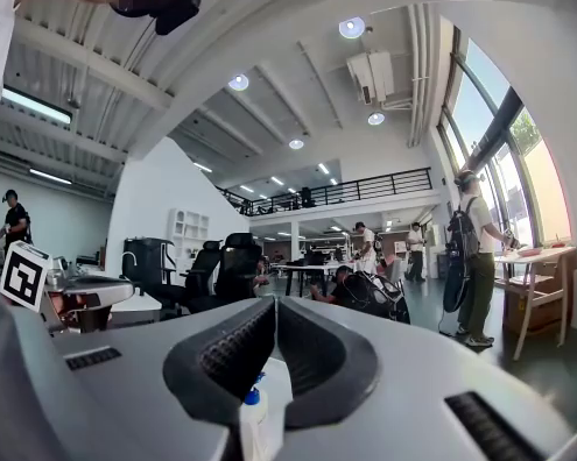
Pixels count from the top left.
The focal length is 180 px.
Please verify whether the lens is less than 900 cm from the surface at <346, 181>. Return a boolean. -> true
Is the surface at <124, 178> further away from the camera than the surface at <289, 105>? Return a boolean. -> false
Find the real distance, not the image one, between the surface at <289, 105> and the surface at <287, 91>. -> about 50 cm
